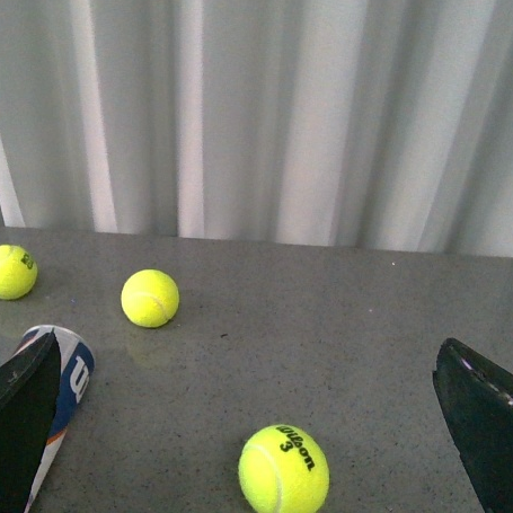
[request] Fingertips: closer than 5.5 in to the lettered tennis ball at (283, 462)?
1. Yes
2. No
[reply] 2
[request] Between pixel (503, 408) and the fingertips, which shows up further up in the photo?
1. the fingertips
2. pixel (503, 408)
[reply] 1
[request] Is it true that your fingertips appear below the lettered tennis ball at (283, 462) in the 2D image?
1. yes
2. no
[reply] 2
